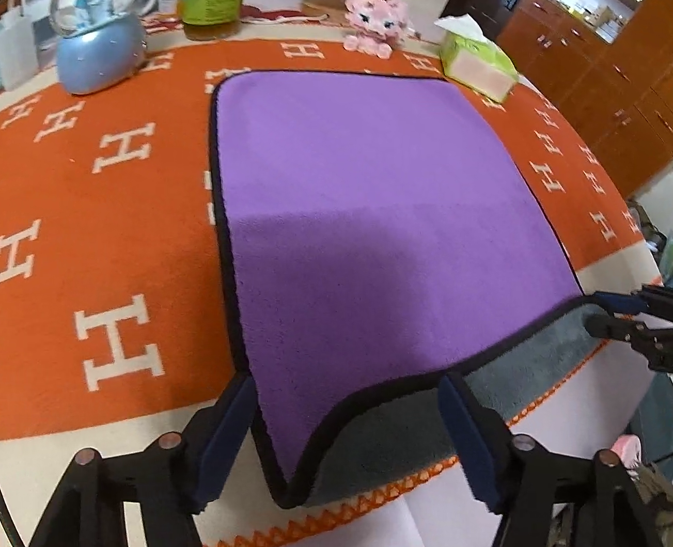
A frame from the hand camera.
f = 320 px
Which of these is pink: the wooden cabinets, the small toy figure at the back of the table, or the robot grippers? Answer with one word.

Toy

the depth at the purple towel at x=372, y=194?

0.211 metres.

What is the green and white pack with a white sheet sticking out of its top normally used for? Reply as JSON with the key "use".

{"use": "holding and dispensing tissues"}

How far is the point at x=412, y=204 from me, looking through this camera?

0.217 metres.

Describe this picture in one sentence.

Dark robot grippers are at a table with an orange and cream patterned cover, where a purple cloth with black edging lies with its near edge folded over to show a grey underside.

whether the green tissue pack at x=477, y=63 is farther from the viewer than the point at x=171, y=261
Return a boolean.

True

